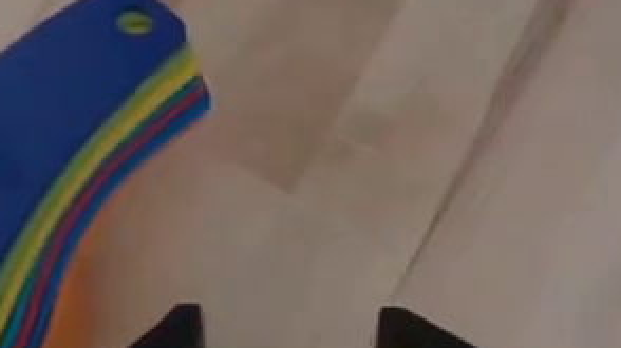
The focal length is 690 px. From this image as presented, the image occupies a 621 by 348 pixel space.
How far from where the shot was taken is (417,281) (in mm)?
235

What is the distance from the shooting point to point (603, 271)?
0.793 ft

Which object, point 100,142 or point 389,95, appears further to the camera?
point 389,95

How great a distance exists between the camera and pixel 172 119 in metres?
0.193

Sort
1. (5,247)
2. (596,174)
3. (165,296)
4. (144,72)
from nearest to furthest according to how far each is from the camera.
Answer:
1. (5,247)
2. (144,72)
3. (165,296)
4. (596,174)

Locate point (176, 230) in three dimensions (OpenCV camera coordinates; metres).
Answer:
(-0.047, 0.020, 0.234)

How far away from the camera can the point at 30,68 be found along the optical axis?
174mm

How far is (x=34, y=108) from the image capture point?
0.170m

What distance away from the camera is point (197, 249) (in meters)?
0.232

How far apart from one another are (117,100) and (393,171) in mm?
108

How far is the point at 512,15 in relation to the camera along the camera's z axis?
0.271 m

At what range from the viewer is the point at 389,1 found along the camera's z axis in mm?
269

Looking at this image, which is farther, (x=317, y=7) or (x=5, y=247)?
(x=317, y=7)

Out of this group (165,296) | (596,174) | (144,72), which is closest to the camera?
(144,72)

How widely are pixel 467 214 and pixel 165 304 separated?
10.9cm

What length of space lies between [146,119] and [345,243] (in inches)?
3.42

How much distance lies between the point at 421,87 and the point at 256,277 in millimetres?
93

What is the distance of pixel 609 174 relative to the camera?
253 mm

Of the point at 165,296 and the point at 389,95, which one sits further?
the point at 389,95

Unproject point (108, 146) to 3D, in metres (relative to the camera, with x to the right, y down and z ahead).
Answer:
(-0.053, -0.007, 0.175)

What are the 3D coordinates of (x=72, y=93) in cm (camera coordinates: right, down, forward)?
(-6.2, -2.1, 17.5)

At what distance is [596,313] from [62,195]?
0.178 meters
